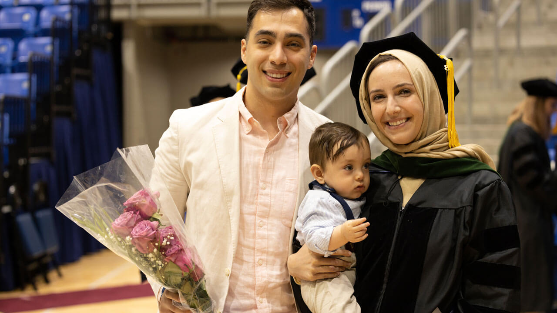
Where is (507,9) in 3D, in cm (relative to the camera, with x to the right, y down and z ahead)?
(328, -211, 767)

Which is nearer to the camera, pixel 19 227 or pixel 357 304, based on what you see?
pixel 357 304

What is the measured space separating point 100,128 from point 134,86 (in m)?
1.91

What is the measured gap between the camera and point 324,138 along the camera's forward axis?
1876 millimetres

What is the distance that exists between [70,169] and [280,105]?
20.7 ft

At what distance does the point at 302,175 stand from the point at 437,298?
0.62 m

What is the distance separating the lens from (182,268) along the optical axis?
5.62 ft

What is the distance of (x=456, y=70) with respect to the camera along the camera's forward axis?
18.8 feet

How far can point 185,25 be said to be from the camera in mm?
11828

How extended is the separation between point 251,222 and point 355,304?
46cm

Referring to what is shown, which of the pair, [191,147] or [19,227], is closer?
[191,147]

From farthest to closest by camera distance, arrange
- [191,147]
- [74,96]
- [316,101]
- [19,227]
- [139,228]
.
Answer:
[74,96], [19,227], [316,101], [191,147], [139,228]

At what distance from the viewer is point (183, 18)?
959cm

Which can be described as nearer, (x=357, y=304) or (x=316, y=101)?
(x=357, y=304)

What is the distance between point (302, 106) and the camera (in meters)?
2.14

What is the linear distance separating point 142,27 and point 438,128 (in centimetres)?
960

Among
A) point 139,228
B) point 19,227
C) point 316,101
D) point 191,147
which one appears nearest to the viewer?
point 139,228

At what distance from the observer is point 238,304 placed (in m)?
1.87

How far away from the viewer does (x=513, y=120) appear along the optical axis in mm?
4508

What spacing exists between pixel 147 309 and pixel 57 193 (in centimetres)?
294

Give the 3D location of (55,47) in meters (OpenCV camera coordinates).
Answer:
(-3.25, -1.60, 7.81)

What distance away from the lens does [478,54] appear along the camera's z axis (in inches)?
258

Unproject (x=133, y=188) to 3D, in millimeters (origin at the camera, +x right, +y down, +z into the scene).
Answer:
(-475, 104, 1758)
